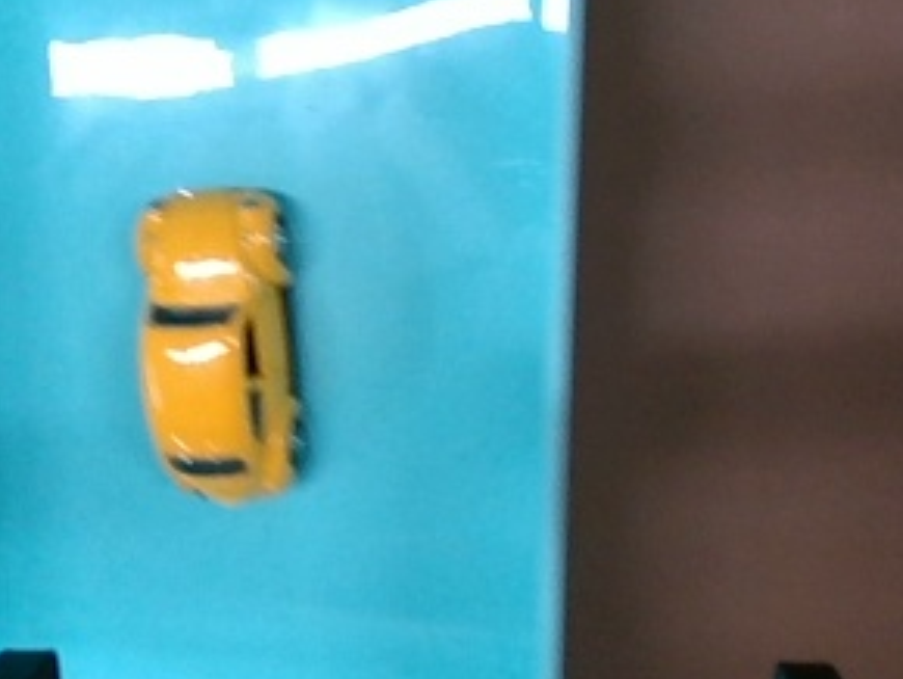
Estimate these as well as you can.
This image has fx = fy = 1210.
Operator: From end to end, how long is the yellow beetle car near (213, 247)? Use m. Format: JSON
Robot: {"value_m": 0.101}
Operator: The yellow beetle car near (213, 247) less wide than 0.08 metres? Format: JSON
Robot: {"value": true}
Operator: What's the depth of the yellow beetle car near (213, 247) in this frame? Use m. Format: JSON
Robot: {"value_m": 0.377}
